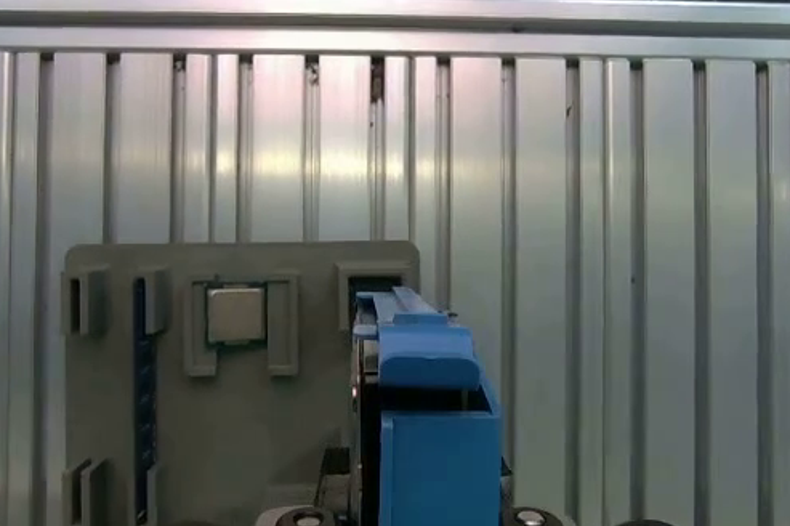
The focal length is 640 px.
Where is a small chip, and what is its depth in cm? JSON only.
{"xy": [237, 315], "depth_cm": 36.3}
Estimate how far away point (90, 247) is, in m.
0.37
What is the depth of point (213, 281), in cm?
36.4
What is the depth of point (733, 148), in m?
0.39
